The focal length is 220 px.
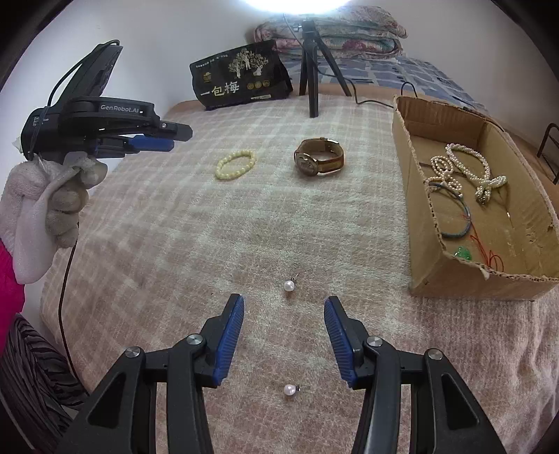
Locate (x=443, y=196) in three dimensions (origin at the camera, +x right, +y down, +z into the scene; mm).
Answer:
(176, -51, 181)

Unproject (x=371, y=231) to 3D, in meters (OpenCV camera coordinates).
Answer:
(0.082, -0.011, 0.182)

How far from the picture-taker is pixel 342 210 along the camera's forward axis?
201 millimetres

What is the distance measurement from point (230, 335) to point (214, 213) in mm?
181

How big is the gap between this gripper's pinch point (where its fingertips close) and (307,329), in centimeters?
4.0

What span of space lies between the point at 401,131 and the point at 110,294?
0.394m

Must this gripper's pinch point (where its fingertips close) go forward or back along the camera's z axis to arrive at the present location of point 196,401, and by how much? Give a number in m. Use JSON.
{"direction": "back", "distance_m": 0.087}

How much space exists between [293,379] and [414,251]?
0.442ft

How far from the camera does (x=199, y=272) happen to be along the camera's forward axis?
0.196 meters

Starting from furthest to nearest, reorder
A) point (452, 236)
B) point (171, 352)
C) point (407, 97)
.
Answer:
point (407, 97)
point (452, 236)
point (171, 352)

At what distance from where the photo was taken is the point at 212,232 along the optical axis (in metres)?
0.220

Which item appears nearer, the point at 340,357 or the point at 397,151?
the point at 340,357

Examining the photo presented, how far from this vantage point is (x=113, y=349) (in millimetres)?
166

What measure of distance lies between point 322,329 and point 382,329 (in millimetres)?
45

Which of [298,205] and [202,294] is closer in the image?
[202,294]

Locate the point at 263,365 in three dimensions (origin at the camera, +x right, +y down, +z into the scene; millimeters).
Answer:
(-13, 91, 141)

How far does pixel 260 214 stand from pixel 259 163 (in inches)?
3.67

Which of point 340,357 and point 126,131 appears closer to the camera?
point 340,357

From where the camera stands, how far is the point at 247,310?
167 mm

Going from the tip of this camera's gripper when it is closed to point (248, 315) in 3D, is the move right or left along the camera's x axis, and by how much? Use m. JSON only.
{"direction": "left", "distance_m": 0.027}

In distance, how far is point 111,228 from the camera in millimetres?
276

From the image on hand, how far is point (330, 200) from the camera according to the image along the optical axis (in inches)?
8.35

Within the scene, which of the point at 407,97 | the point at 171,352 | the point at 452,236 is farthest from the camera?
the point at 407,97

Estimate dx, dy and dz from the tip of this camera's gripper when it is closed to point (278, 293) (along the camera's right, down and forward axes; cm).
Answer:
(-0.3, 0.4, 4.2)

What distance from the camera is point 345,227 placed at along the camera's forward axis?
0.190 metres

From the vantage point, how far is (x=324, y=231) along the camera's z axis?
19.3 cm

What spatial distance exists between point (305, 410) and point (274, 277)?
111 mm
